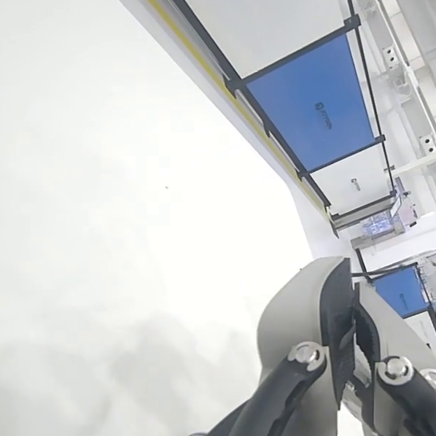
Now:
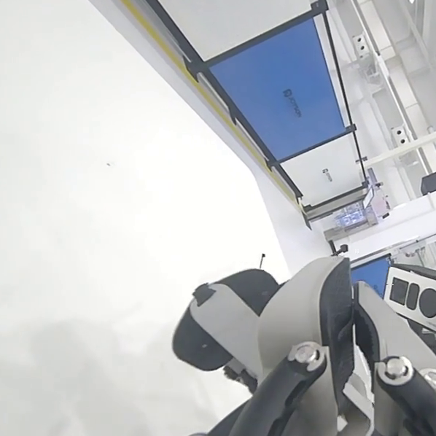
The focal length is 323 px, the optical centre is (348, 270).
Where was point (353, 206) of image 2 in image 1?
[381, 215]
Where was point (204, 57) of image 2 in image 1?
[242, 74]
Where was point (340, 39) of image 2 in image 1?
[371, 52]
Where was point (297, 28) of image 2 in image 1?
[329, 43]
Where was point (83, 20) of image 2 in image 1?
[152, 54]
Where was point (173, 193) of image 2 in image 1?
[223, 207]
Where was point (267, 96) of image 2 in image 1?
[298, 109]
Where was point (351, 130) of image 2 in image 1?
[380, 140]
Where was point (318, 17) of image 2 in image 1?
[350, 33]
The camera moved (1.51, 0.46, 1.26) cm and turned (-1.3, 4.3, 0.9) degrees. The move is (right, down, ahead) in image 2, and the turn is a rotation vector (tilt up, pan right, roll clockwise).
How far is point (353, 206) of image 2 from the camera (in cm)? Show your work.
Same point in image 1: (381, 215)
Lens distortion: small
Corrected for the turn = (381, 215) rotated by (1.3, -4.3, -0.9) degrees = (356, 207)
Shift in x = 356 - 353 = 3 px, too small to triangulate
Depth by eye ≈ 362.8 cm
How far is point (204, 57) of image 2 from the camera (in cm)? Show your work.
Same point in image 1: (242, 74)
Lens distortion: small
Corrected for the turn = (242, 74) rotated by (1.3, -4.3, -0.9) degrees = (209, 60)
Shift in x = 209 - 204 = 5 px, too small to triangulate
Depth by eye ≈ 172.4 cm
